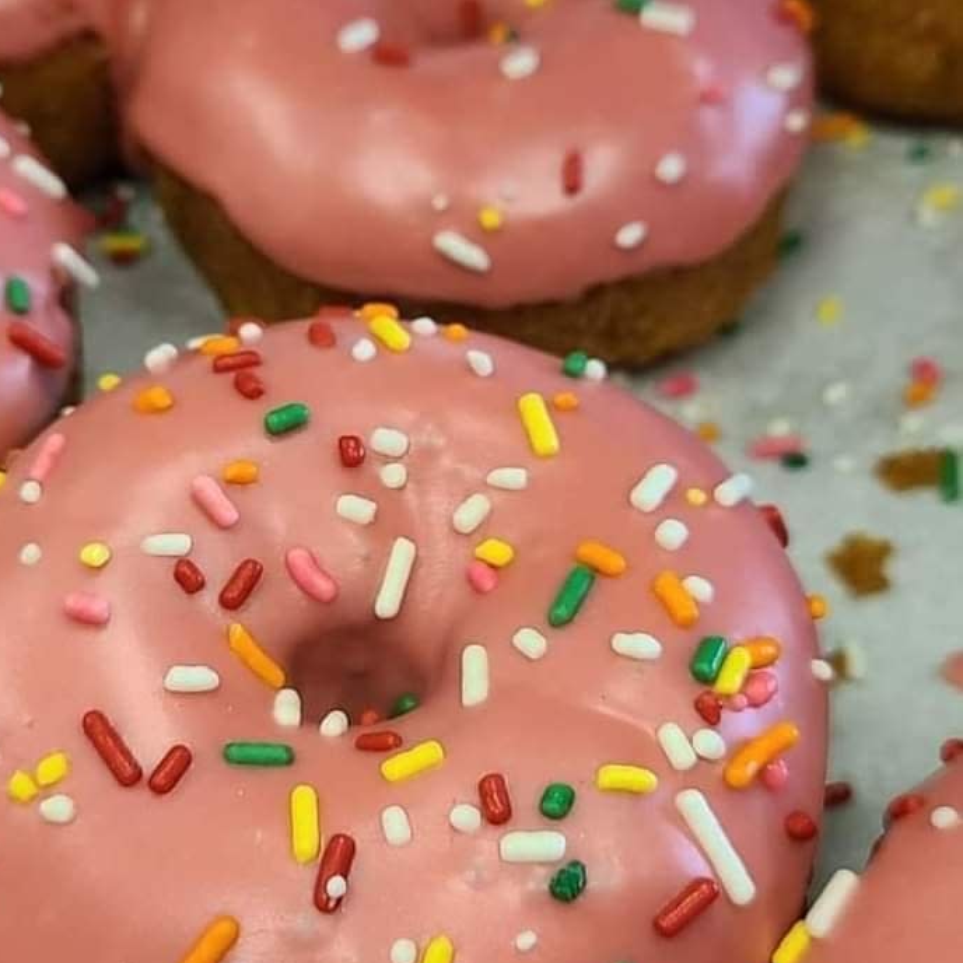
The true width of the white sprinkle seen at <717, 847> is 0.2 centimeters.
The physical length of the white sprinkle seen at <717, 847> comes to roughly 1.1 centimeters.
The estimated depth of the white sprinkle seen at <717, 847> from the camera is 23.3 centimeters.
